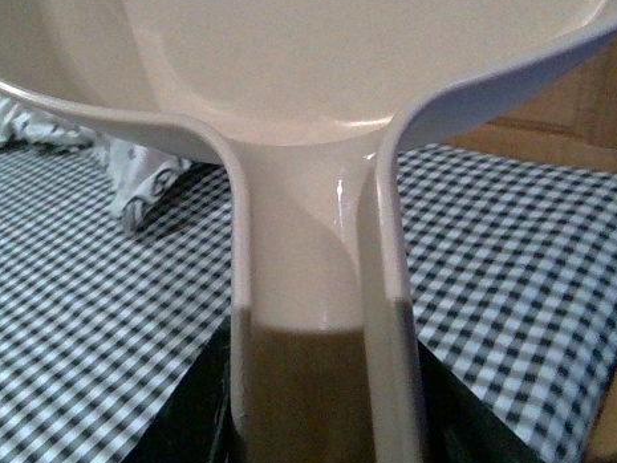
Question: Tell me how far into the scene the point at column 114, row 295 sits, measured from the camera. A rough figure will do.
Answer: 23 inches

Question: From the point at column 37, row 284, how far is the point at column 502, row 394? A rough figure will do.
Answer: 20 inches

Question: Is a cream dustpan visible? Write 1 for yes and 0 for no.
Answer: 1

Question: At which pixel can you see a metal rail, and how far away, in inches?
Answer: not in view

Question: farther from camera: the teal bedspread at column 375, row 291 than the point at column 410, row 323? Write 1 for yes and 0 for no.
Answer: no teal bedspread in this image

